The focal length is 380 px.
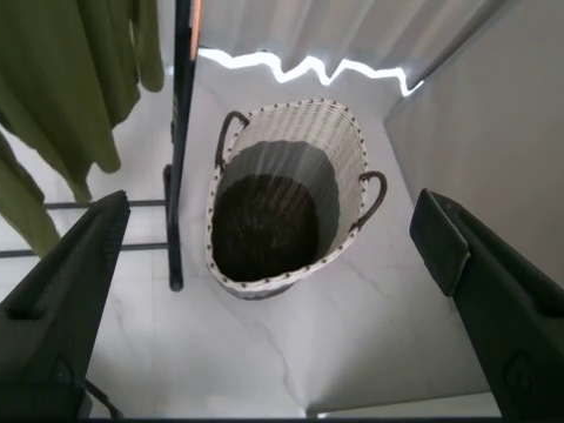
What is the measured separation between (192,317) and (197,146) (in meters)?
0.58

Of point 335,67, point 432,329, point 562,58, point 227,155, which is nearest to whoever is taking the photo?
point 227,155

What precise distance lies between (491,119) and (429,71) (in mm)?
482

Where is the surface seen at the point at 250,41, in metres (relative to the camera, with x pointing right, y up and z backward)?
(-0.120, 0.644, -1.430)

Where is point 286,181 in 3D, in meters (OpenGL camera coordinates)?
(0.009, 0.093, -1.181)

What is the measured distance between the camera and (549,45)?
1.06 meters

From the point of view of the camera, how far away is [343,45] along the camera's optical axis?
4.819 feet

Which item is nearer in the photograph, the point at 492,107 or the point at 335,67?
the point at 492,107

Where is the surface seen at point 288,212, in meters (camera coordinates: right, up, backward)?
(0.017, -0.001, -1.235)

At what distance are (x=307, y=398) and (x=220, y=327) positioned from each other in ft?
1.04

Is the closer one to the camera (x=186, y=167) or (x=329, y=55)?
(x=186, y=167)

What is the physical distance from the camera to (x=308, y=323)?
3.818ft

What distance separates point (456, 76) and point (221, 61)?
0.84m

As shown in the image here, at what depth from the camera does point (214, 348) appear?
1.06 meters

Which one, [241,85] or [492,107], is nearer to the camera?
[492,107]

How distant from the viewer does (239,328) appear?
3.605 ft

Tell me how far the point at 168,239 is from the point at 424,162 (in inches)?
36.83

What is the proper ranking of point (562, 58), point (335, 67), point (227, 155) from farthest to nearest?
point (335, 67), point (562, 58), point (227, 155)

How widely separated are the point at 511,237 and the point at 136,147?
1.19 meters

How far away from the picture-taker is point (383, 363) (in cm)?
118.4

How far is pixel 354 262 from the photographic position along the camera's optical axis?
129.3 centimetres

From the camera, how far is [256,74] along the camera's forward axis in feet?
4.89

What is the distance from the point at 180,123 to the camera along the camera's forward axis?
68.6 centimetres
